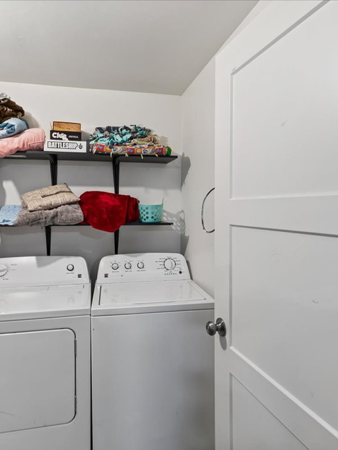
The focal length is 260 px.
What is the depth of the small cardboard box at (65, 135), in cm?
173.5
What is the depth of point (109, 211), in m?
1.732
